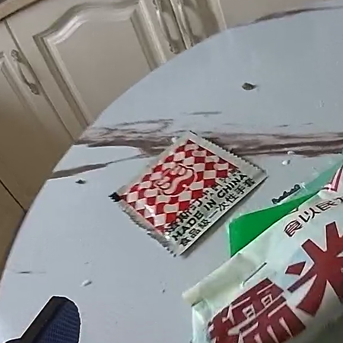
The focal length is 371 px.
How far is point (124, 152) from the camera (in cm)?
24.6
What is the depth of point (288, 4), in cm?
66.8
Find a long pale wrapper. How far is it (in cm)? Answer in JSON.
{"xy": [339, 258], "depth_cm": 12.1}
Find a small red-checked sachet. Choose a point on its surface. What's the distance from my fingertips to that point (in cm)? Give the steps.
Where the fingertips would meet: pixel (226, 291), depth ≈ 13.1 cm
Small red-checked sachet: pixel (191, 192), depth ≈ 19.9 cm
Forward = object depth - fingertip depth = 19.9 - 13.1 = 6.8 cm
Right of the fingertips ≈ -1.9 cm
Down from the fingertips ≈ -3.6 cm
Total distance = sqrt(forward^2 + right^2 + down^2) = sqrt(6.8^2 + (-1.9)^2 + (-3.6)^2) = 7.9 cm
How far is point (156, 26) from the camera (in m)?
0.72
